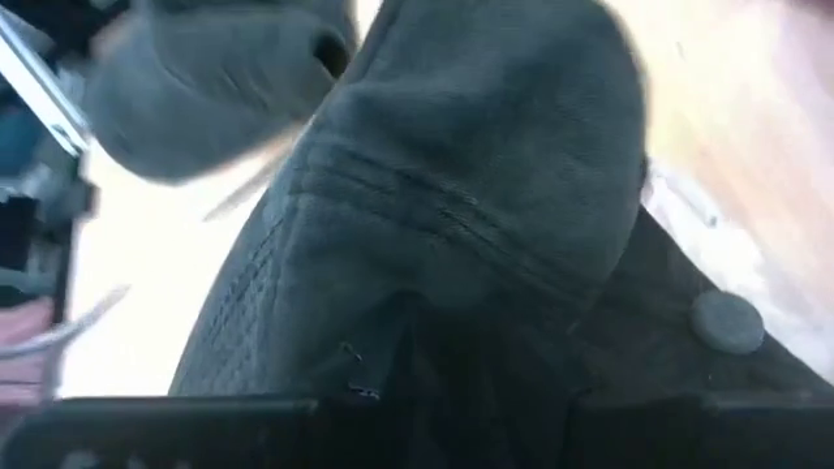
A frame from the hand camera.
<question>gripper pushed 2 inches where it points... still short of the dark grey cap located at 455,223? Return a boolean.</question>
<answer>False</answer>
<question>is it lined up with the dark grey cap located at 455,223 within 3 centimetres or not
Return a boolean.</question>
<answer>True</answer>
